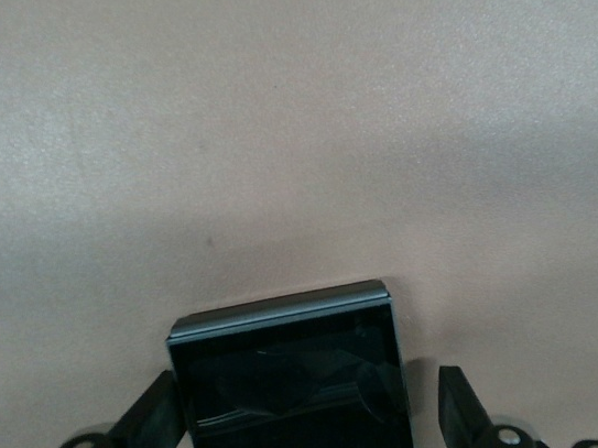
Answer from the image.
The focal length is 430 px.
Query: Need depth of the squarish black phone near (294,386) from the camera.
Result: 5.3 inches.
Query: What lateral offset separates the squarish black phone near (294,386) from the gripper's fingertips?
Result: 0.2 inches left.
